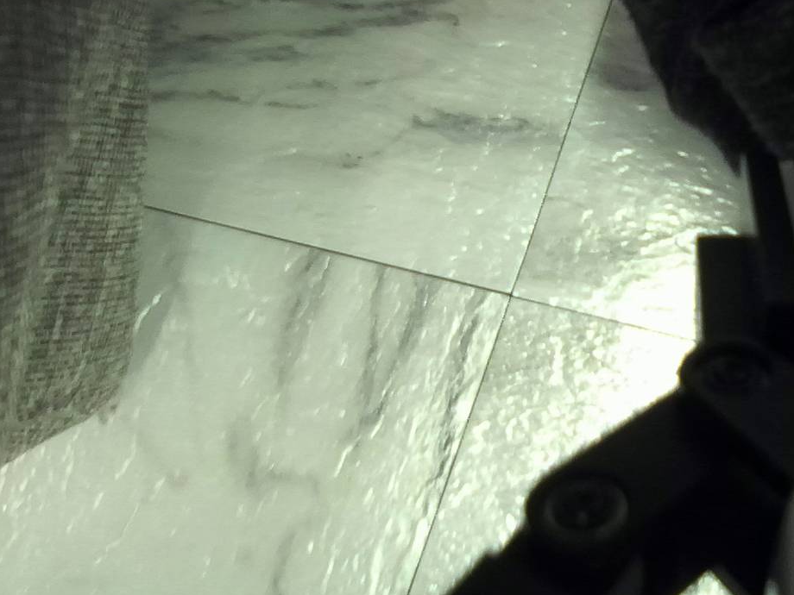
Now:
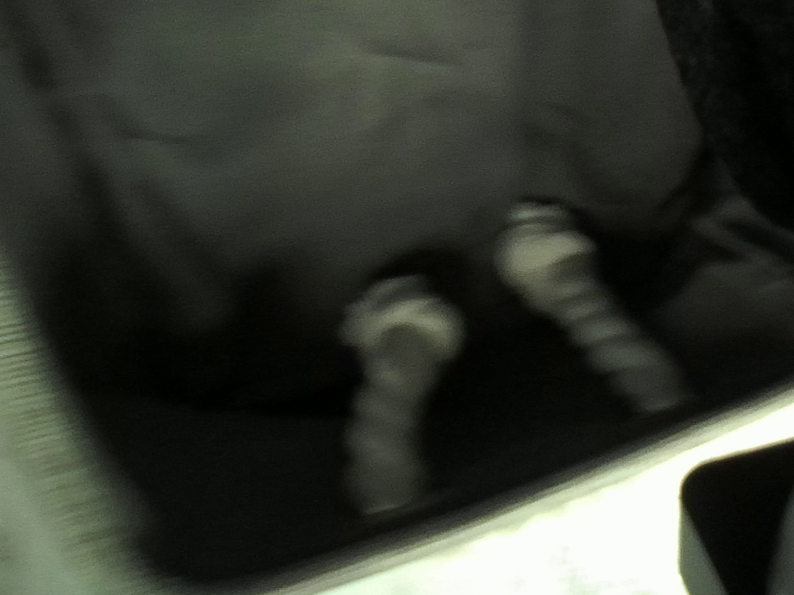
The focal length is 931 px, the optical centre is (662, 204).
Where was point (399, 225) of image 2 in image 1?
out of view
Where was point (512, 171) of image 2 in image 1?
out of view
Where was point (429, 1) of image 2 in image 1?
out of view
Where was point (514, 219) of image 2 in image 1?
out of view
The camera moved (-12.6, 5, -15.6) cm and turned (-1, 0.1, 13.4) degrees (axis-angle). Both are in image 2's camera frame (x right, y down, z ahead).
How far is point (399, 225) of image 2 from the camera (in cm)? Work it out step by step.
Match in image 1: out of view, so can't triangulate
Estimated depth ≈ 30.9 cm
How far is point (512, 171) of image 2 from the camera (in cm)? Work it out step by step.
Match in image 1: out of view, so can't triangulate
Estimated depth ≈ 32.0 cm
